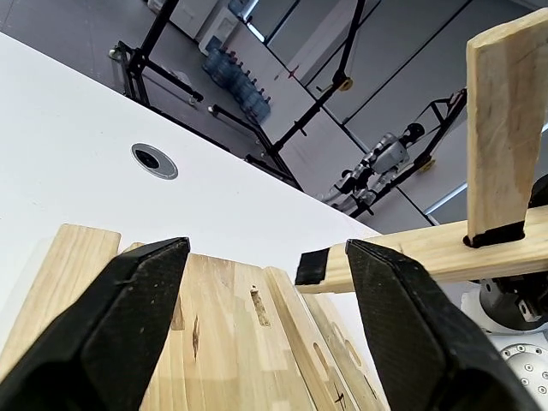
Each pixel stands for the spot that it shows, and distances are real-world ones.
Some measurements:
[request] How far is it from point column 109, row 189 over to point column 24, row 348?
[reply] 16 cm
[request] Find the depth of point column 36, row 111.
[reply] 24 cm
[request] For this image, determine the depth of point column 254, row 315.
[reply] 23 cm
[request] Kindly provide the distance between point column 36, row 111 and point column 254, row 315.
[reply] 28 cm
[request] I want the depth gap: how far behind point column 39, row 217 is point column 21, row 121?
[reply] 4 cm
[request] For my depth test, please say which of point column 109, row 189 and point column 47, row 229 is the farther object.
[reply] point column 109, row 189
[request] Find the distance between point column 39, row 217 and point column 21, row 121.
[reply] 11 cm
